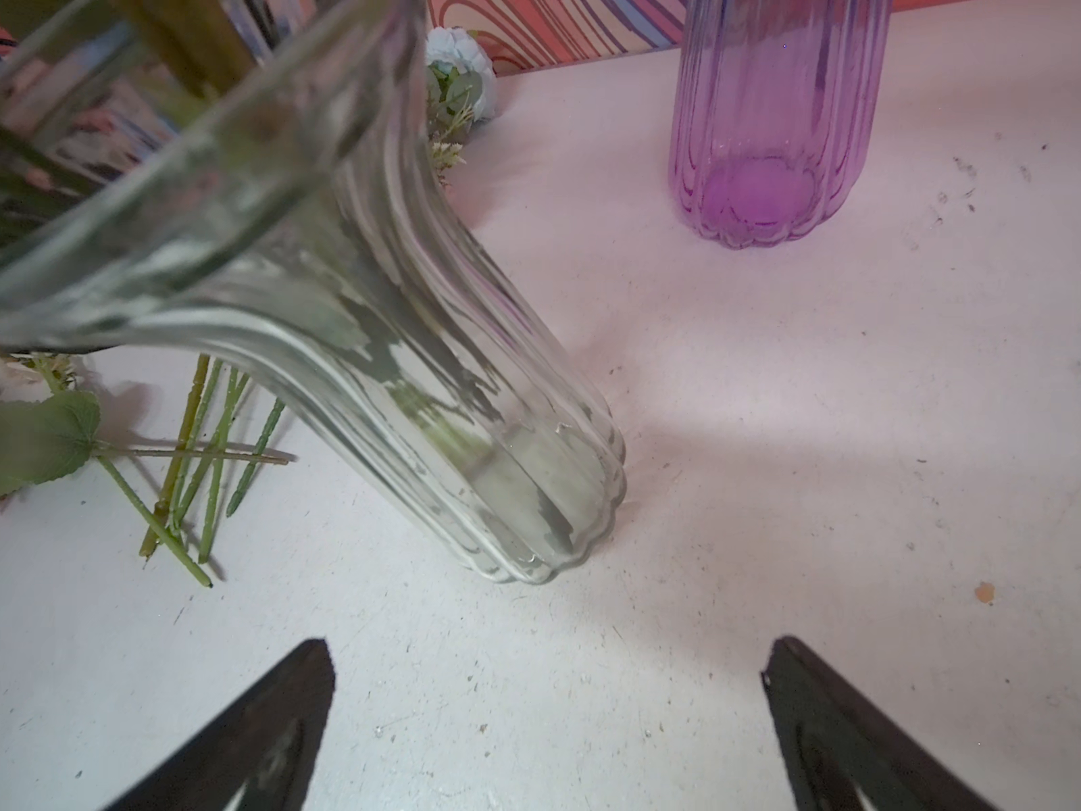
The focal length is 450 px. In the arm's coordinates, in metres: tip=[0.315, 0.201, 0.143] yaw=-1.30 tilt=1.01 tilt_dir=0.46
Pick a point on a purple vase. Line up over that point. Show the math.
Purple vase: pixel (779, 74)
Spot straight below the gripper: (627, 671)
Gap right in the picture ≈ 0.100 m
Gap up in the picture ≈ 0.214 m
Picture right, in the arm's axes = (cos(yaw), sin(yaw)) = (cos(-1.30), sin(-1.30)) = (0.267, -0.964)
Picture up, in the arm's axes = (-sin(yaw), cos(yaw)) = (0.964, 0.267)
Move = gap right × picture right + gap up × picture up = 0.100 × (0.267, -0.964) + 0.214 × (0.964, 0.267) = (0.233, -0.039) m
New position = tip + move = (0.315, 0.201) + (0.233, -0.039) = (0.548, 0.162) m
Length of the move = √(0.233² + (-0.039)²) = 0.236 m
Lined up before the move (within 0.02 m)? 0.236 ≥ 0.02, so no
